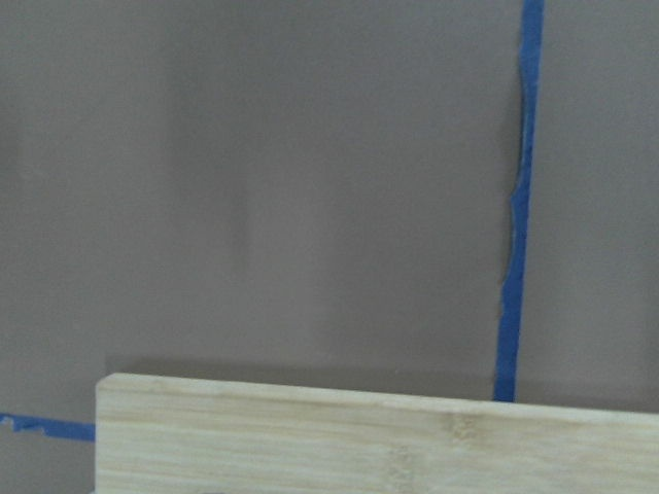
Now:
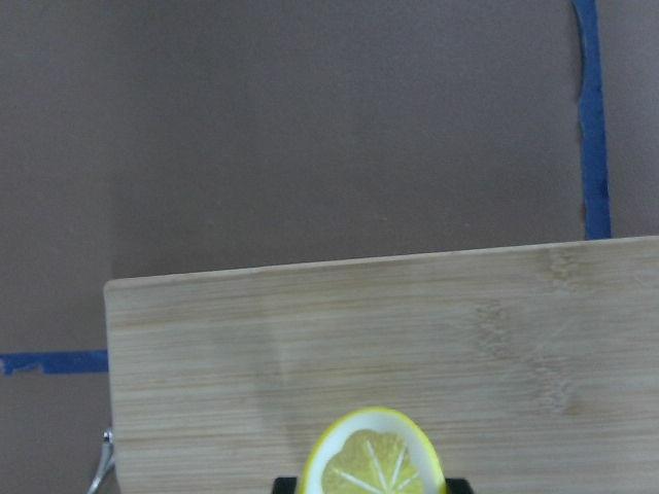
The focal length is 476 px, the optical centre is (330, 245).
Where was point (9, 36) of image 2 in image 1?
[34, 156]
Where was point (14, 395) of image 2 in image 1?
[21, 448]
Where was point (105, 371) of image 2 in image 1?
[94, 441]
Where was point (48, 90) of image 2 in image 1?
[64, 207]
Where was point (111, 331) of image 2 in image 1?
[99, 421]
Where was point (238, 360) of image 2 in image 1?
[196, 460]
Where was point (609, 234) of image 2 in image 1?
[511, 398]
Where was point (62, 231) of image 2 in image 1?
[67, 325]
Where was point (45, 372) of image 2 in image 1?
[46, 434]
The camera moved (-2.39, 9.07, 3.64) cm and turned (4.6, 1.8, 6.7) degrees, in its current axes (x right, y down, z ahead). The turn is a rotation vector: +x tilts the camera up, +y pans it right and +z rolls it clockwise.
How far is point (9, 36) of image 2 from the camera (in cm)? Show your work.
Match in image 1: (34, 156)
Lens distortion: small
With the camera's turn undone = (34, 156) rotated by (-4.6, -1.8, -6.7) degrees = (9, 230)
Disparity in y = 230 - 36 = 194 px
Pixels from centre = 230 - 245 = -15 px
Depth = (focal length * move down - pixels from centre * move ahead) / disparity = (476 * 9.07 - (-15) * 3.64) / 194 = (4317.32 - (-54.6)) / 194 = 4371.92 / 194 = 22.5 cm
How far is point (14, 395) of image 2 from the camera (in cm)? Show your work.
Match in image 1: (21, 448)
Lens distortion: small
With the camera's turn undone = (21, 448) rotated by (-4.6, -1.8, -6.7) degrees = (16, 538)
Disparity in y = 538 - 395 = 143 px
Pixels from centre = 538 - 245 = 293 px
Depth = (focal length * move down - pixels from centre * move ahead) / disparity = (476 * 9.07 - 293 * 3.64) / 143 = (4317.32 - 1066.52) / 143 = 3250.8 / 143 = 22.7 cm
